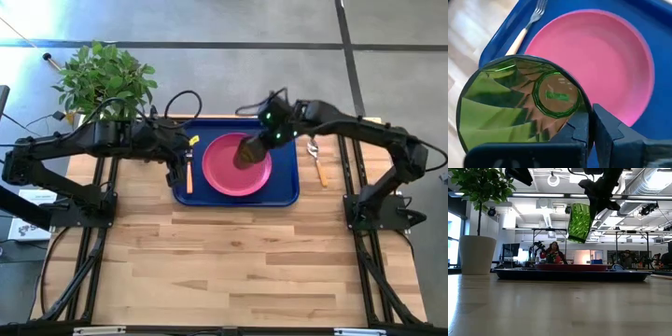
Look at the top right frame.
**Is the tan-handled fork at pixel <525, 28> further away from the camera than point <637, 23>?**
yep

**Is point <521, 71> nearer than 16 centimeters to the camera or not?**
yep

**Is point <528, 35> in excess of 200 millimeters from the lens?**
yep

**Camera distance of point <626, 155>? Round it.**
5 centimeters

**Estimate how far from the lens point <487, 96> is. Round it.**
13 centimeters

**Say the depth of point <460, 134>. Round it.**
12 centimeters

